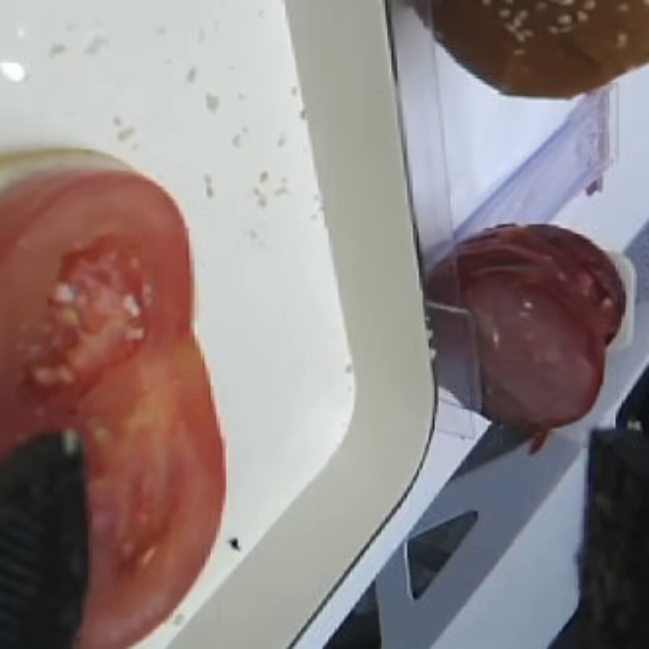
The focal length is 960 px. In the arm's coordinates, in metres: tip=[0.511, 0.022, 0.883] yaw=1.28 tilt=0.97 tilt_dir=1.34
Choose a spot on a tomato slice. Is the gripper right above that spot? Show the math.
Tomato slice: at (71, 382)
Going straight down, the gripper lands at: (5, 381)
Error right in the picture: about 0.013 m
Error up in the picture: about -0.005 m
Picture right, in the arm's axes = (cos(yaw), sin(yaw)) = (cos(1.28), sin(1.28)) = (0.287, 0.958)
Picture up, in the arm's axes = (-sin(yaw), cos(yaw)) = (-0.958, 0.287)
Move = error right * picture right + error up * picture up = 0.013 * (0.287, 0.958) + (-0.005) * (-0.958, 0.287) = (0.009, 0.011) m
Goal = tip + move = (0.511, 0.022) + (0.009, 0.011) = (0.520, 0.033) m
Length of the move = sqrt(0.009^2 + 0.011^2) = 0.014 m
Lined up (within 0.02 m)? 0.014 < 0.02, so yes
